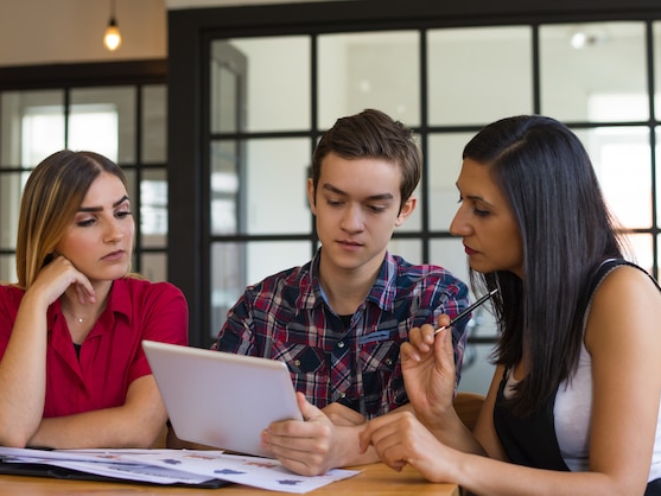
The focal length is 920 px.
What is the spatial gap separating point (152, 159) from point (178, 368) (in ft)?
11.6

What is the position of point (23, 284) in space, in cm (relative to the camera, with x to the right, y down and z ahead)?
(-68, 8, 203)

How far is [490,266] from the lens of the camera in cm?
158

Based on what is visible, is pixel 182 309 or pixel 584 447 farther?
pixel 182 309

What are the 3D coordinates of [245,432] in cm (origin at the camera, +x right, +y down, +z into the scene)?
(-13, 28, 141)

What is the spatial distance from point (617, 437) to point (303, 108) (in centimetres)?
301

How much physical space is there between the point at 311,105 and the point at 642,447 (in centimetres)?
300

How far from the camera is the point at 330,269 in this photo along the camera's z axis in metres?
1.98

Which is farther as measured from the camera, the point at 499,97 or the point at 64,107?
the point at 64,107

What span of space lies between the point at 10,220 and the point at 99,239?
10.6ft

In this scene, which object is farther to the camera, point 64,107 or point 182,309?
point 64,107

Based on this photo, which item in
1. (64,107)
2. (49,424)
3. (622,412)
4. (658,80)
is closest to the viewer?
(622,412)

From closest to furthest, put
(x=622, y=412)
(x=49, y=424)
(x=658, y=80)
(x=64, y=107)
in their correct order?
(x=622, y=412)
(x=49, y=424)
(x=658, y=80)
(x=64, y=107)

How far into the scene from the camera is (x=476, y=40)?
13.3ft

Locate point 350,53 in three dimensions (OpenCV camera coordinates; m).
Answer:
(0.09, -0.87, 4.15)

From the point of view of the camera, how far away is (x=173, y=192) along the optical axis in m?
4.11

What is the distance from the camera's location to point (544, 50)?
13.2 feet

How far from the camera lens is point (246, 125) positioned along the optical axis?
4.23 m

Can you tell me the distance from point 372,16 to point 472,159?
8.57 feet

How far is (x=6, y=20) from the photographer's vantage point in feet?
15.7

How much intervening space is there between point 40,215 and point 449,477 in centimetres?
107

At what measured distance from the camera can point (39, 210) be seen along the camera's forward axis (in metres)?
1.95

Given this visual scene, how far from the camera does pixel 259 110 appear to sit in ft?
13.9
